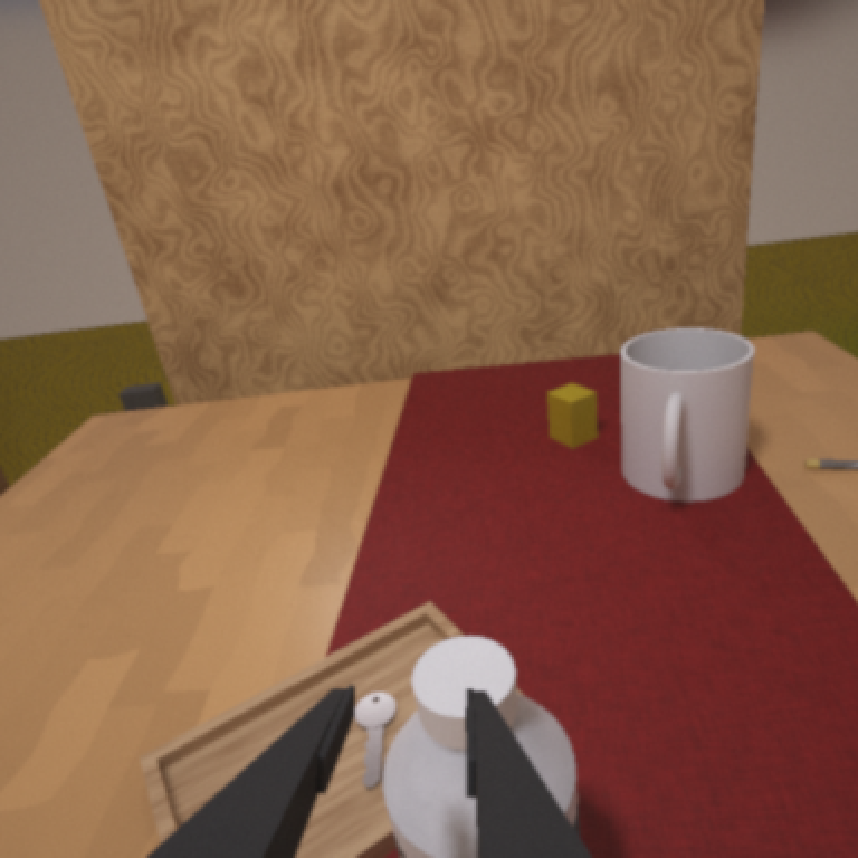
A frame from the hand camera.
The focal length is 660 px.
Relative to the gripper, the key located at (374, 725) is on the left.
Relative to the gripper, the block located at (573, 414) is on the right.
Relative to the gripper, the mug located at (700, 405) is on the right.
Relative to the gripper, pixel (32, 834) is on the left.
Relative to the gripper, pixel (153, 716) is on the left.
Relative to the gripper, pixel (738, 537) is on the right.
